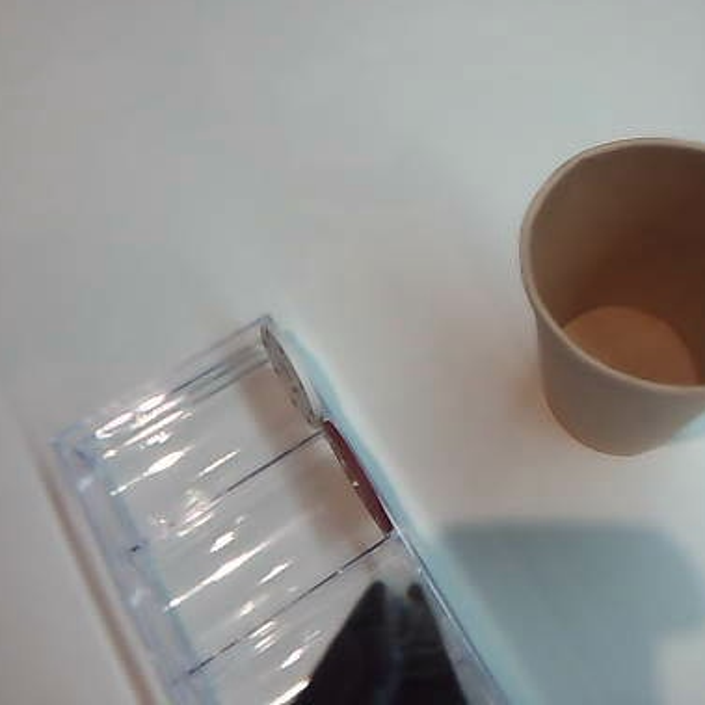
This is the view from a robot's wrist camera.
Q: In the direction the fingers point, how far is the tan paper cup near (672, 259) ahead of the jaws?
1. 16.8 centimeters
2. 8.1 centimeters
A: 1. 16.8 centimeters
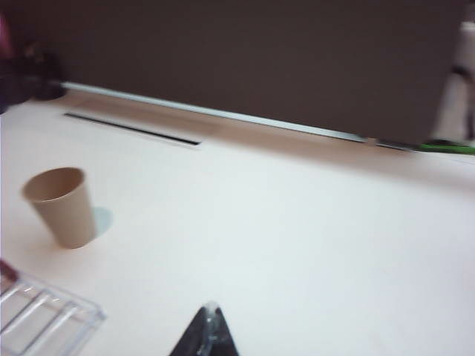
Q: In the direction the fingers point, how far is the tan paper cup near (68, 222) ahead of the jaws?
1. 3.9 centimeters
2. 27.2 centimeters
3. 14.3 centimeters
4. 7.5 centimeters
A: 2. 27.2 centimeters
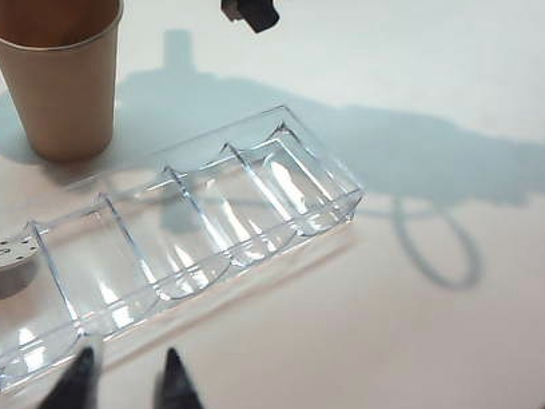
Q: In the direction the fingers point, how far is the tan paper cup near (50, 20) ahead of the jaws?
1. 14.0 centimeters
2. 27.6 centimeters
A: 2. 27.6 centimeters
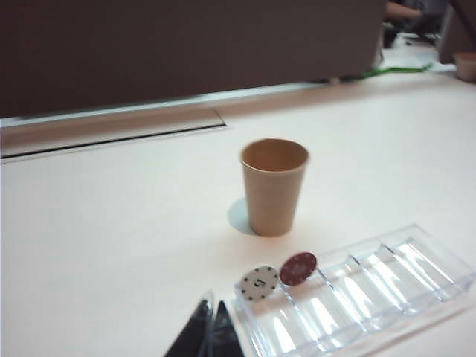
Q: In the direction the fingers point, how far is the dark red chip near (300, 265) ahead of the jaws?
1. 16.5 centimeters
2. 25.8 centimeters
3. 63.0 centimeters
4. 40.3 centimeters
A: 1. 16.5 centimeters
